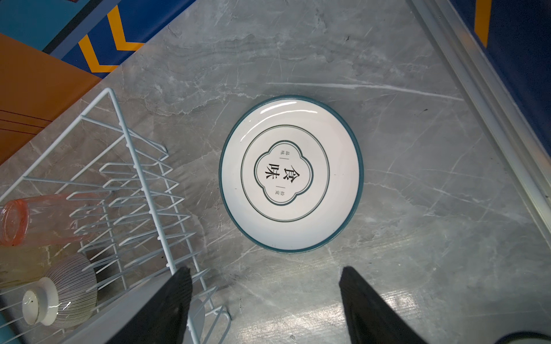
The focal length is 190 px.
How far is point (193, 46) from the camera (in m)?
0.335
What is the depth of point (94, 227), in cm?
34.7
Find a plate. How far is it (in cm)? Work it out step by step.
Location: (291, 170)
Edges: (219, 174), (363, 174)
Size in pixels = 363 - 219 = 144 px
Real size ≈ 17.8 cm
Depth = focal length · real size / size in pixels = 190 · 17.8 / 144 = 23.5 cm
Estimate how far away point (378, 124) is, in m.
0.234
